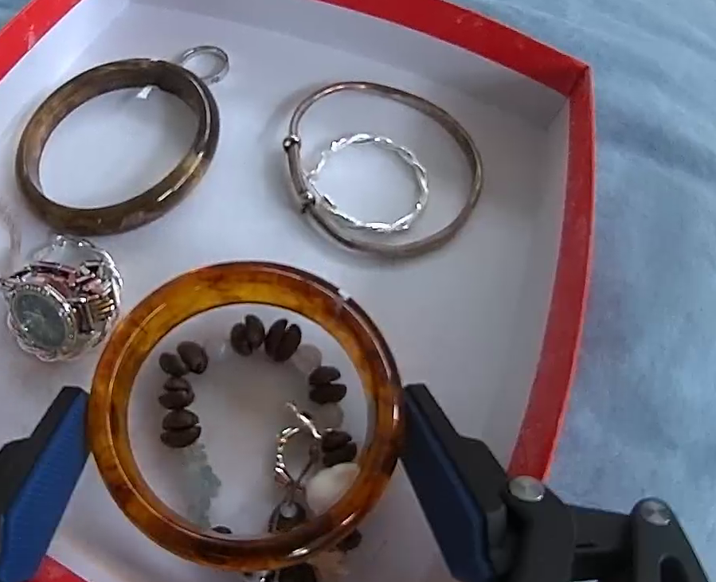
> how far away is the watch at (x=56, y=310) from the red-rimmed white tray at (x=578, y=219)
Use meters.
My estimate is 0.148 meters.
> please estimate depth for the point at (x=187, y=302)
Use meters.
About 0.116 meters from the camera.
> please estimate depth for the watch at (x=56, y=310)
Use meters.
Roughly 0.117 meters.
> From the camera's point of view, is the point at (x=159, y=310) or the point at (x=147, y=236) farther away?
I'd go with the point at (x=147, y=236).
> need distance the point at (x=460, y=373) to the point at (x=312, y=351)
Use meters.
roughly 0.044 meters
